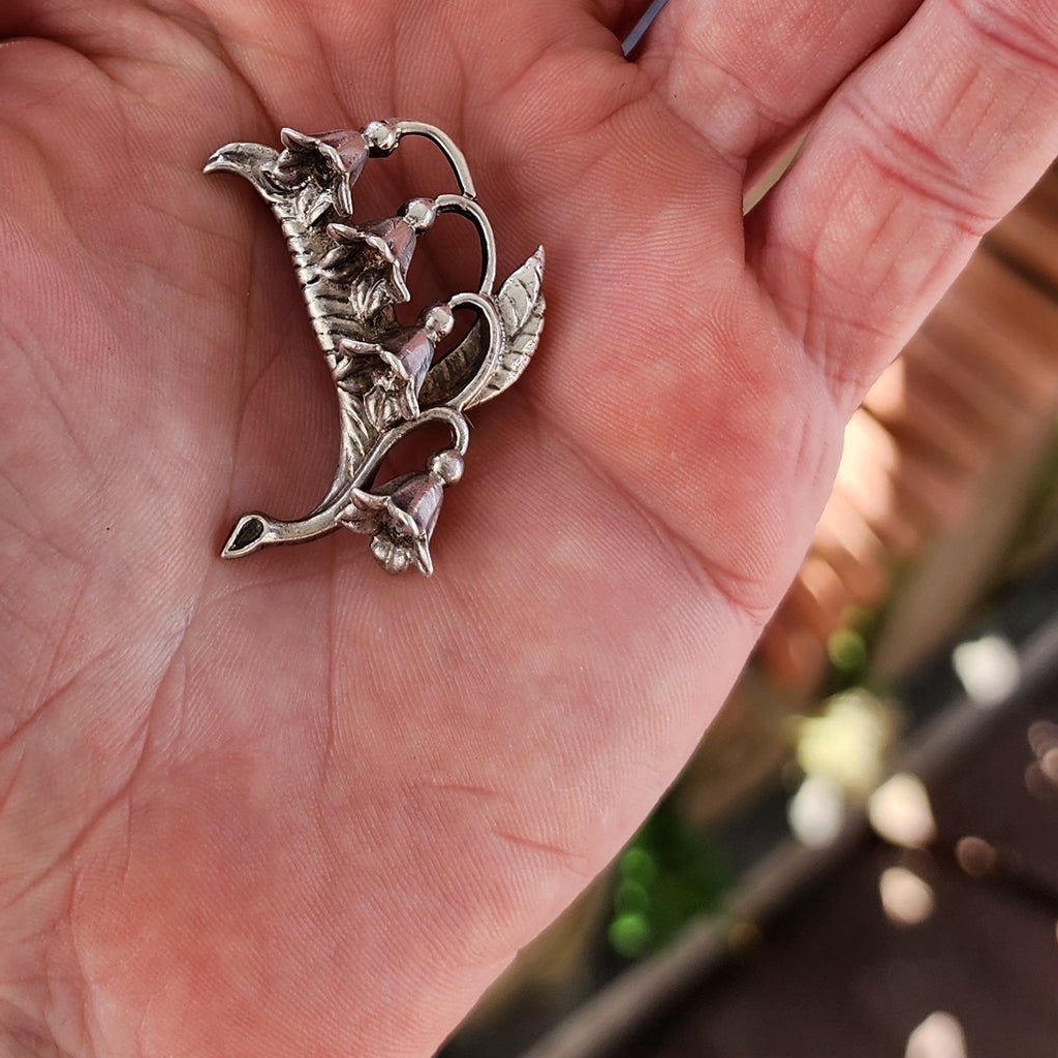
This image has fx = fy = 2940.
The estimated width of the floral metal detail at column 384, row 330 is 2 cm.
The true length of the floral metal detail at column 384, row 330, not its pixel size, is 4 cm.
